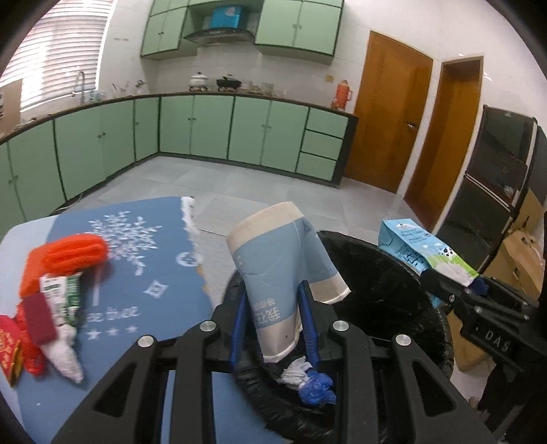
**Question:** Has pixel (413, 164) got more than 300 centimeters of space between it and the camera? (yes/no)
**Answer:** No.

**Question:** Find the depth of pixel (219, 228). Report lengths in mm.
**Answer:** Approximately 1180 millimeters.

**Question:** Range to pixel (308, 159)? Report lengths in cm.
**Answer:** Approximately 189.0 centimeters.

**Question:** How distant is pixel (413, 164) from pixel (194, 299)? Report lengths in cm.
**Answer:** Approximately 274.1 centimeters.

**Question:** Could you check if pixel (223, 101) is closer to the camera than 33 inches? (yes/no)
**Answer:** No.

